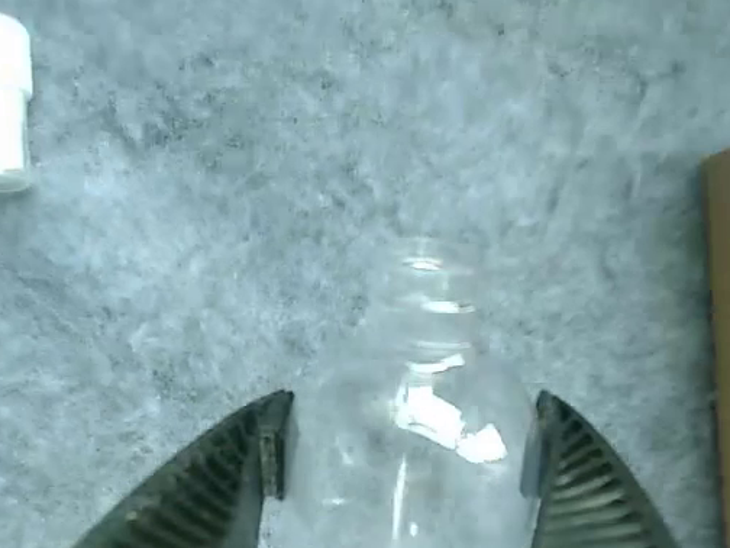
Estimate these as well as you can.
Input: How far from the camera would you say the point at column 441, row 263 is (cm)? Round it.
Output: 20
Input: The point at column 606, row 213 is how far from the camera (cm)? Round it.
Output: 20
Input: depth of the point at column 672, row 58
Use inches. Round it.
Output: 8
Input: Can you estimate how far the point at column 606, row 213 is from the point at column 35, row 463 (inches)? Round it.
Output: 7
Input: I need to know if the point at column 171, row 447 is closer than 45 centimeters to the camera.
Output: Yes
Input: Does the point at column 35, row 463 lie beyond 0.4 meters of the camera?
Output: No
